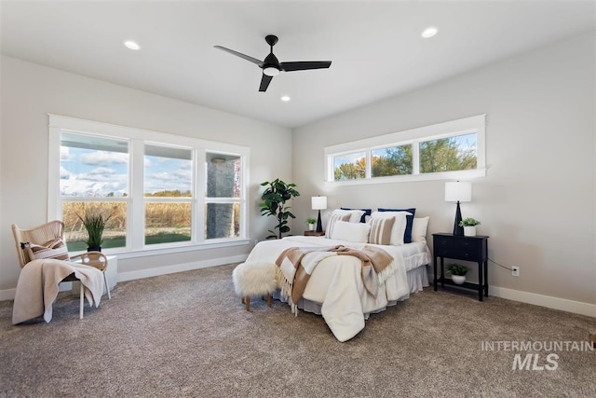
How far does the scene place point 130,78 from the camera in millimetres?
3967

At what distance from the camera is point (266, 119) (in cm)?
590

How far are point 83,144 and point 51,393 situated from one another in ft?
11.6

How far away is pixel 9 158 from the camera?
3.41m

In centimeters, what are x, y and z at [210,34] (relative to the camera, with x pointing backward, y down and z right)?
(-293, -177, -94)

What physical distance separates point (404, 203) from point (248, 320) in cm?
305

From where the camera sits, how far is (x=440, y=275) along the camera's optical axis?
3.74 m

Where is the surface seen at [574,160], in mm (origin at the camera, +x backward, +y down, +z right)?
(-2984, -420, 3035)

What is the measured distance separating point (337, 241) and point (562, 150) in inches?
111

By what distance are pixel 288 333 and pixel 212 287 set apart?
69.6 inches

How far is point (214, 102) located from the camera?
192 inches

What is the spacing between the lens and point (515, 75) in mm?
3375

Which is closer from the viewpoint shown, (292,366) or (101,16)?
(292,366)

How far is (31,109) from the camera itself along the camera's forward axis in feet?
11.6

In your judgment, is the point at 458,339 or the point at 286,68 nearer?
the point at 458,339

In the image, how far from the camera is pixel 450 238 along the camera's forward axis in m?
3.52

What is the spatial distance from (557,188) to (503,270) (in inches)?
44.9

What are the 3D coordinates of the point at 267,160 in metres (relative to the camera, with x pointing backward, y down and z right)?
(-6.09, -0.86, -0.68)

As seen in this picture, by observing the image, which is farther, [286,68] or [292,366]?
[286,68]

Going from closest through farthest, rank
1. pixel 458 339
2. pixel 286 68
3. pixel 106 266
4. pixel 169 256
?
pixel 458 339 → pixel 286 68 → pixel 106 266 → pixel 169 256

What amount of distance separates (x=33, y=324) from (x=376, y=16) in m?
4.46

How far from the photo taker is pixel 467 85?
3771mm

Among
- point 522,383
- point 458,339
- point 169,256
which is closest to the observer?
point 522,383
